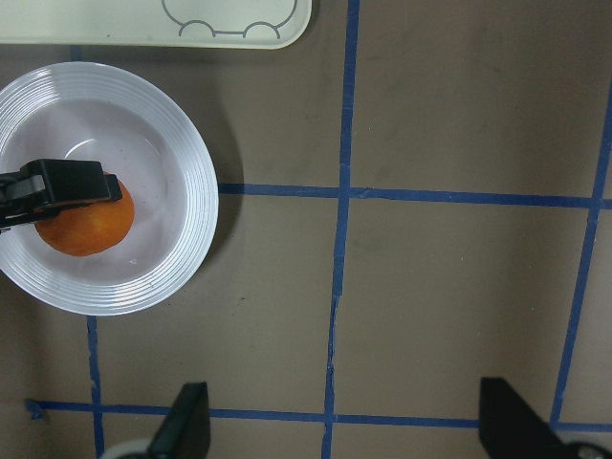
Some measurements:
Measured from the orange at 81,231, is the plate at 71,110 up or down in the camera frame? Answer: up
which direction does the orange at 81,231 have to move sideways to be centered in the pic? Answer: right
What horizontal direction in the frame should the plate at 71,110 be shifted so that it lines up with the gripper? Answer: right
